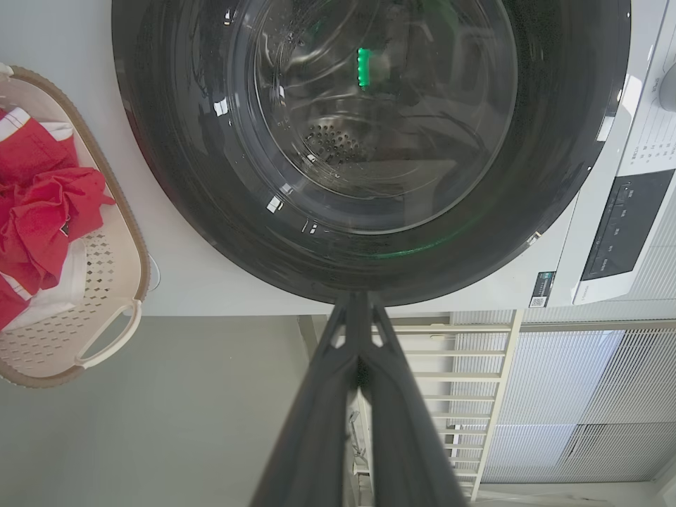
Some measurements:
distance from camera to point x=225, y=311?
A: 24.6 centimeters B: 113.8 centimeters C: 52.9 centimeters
C
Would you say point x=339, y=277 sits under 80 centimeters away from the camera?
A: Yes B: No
A
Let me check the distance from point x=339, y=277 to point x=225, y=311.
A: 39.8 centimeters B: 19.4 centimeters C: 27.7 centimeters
B
